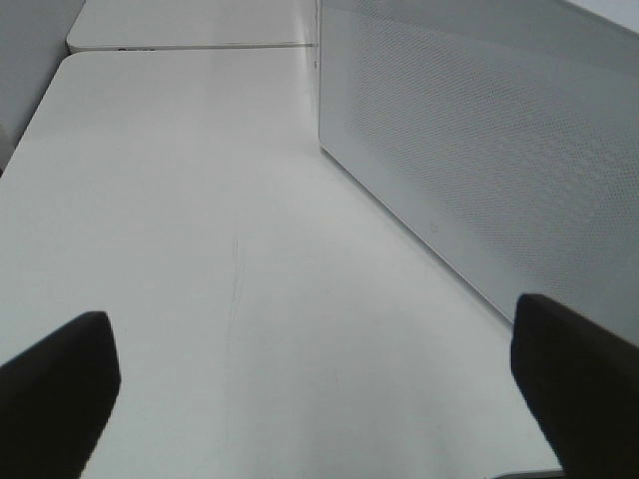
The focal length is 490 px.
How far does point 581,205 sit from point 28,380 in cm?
28.7

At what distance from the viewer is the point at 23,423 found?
8.5cm

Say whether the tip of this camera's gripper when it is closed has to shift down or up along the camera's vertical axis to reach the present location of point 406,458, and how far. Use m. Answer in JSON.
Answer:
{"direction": "down", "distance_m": 0.128}

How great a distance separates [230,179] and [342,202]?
120 mm

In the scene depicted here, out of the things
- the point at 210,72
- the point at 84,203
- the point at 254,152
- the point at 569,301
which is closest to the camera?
the point at 569,301

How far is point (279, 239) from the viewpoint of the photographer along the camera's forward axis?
1.491 feet

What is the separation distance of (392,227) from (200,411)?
23.0cm

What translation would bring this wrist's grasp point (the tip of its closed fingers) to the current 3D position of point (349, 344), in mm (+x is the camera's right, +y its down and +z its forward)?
(25, 67, 264)

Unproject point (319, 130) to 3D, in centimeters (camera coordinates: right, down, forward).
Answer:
(0.2, -9.2, 51.5)

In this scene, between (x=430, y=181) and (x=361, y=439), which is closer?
(x=361, y=439)

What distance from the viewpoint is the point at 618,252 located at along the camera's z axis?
0.279 m

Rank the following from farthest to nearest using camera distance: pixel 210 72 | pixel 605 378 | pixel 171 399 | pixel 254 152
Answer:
1. pixel 210 72
2. pixel 254 152
3. pixel 171 399
4. pixel 605 378

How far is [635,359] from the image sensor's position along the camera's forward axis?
3.41 inches

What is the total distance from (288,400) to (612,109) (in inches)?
10.74

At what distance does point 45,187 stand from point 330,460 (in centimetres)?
38.4

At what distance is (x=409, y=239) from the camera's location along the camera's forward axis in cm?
45.3

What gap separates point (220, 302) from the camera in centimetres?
41.0

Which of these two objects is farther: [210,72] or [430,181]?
[210,72]

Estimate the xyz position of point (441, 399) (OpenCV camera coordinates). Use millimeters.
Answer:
(89, 131, 356)

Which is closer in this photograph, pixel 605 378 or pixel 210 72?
pixel 605 378

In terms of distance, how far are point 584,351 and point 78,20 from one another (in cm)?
81.8

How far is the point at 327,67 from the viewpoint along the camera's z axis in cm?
45.0

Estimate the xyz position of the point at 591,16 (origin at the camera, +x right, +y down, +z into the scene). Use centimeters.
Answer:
(13.1, -9.6, 23.8)

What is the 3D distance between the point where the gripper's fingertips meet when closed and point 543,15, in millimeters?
227

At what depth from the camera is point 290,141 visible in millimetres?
548

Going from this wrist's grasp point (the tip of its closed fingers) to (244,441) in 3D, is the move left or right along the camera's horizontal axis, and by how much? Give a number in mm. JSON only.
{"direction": "left", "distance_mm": 50}

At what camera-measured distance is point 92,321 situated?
11.0 centimetres
